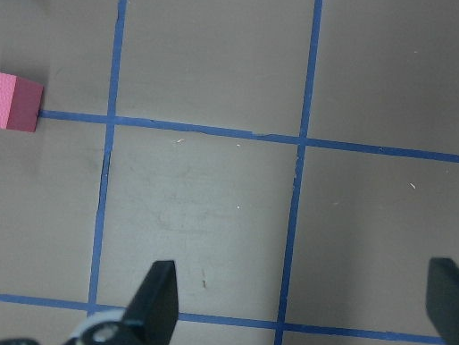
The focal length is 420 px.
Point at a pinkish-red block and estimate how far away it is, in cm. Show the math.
Location: (10, 99)
Edges: (2, 128), (12, 75)
Apparent size = sqrt((12 - 2)^2 + (128 - 75)^2) = 54 px
Real size ≈ 5.9 cm
Depth = focal length * real size / apparent size = 420 * 5.9 / 54 = 45.9 cm
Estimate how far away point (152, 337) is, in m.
0.115
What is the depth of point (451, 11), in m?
0.526
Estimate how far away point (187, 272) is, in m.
0.526
